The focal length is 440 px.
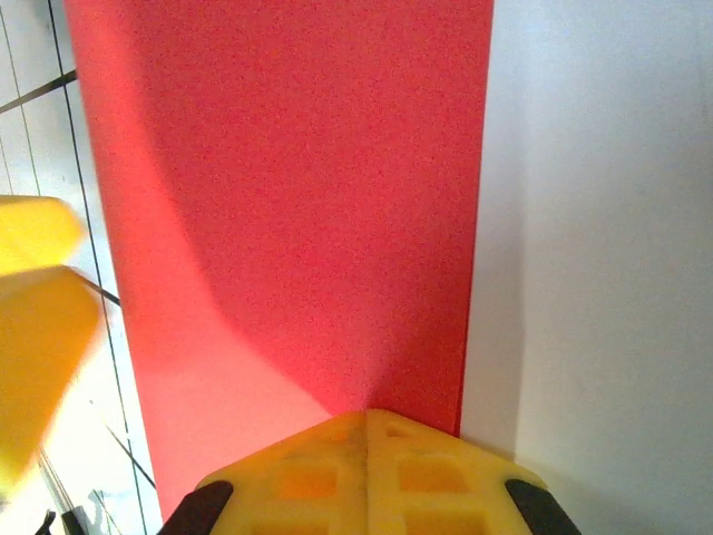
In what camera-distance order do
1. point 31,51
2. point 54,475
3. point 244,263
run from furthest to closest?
point 54,475 → point 31,51 → point 244,263

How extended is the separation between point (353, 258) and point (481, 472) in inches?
1.72

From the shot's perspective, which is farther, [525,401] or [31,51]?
[31,51]

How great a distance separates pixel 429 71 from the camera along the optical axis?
68mm

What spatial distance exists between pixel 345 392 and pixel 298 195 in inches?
1.75

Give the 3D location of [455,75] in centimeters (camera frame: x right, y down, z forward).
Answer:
(1.5, -2.9, 6.5)

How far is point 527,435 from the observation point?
6.9cm

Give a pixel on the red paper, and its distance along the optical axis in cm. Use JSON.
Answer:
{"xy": [302, 201], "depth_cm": 9.4}

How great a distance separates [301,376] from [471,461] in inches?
1.99

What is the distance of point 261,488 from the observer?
6.3cm

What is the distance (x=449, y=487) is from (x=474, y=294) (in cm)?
3.2

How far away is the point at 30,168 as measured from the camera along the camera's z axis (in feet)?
0.93

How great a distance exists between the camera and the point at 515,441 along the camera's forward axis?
0.07m

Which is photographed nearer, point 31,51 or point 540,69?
point 540,69

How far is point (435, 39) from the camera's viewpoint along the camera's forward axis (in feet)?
0.22

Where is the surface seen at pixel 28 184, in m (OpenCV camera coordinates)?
(-0.224, -0.060, 0.298)

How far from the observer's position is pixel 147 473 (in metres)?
0.23

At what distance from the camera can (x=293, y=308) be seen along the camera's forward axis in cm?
10.4
